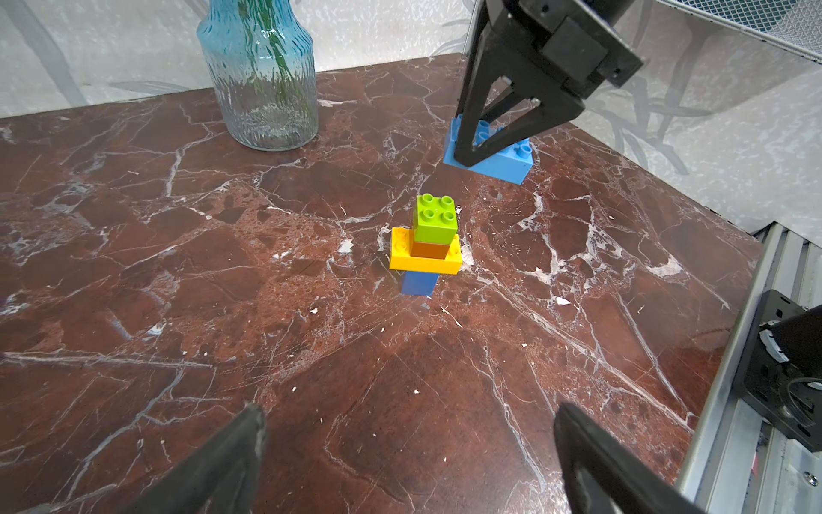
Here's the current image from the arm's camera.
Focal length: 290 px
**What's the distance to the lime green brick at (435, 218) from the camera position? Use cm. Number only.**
23.0

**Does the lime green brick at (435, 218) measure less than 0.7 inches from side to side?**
no

